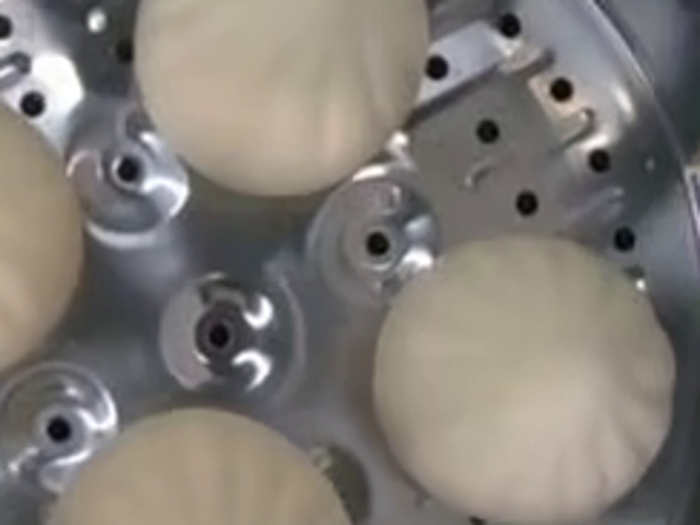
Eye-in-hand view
What's the camera depth reading for the surface at (x=448, y=182)? I need it in m.
I'd estimate 0.281 m.
Report the depth value at the surface at (x=360, y=282). I need it in m.
I'd estimate 0.272 m.
From this vantage point, how far off is the surface at (x=32, y=113)? I need it in m.
About 0.259 m from the camera.
Which of these two is further from the camera: the surface at (x=457, y=414), the surface at (x=512, y=196)?
The surface at (x=512, y=196) lies farther out.
Tell me how far into the scene the surface at (x=681, y=12) sits, measured from the camera. I need it in m.
Estimated at 0.262 m.
depth from camera for the surface at (x=55, y=179)
I need it in m.
Depth: 0.231 m.
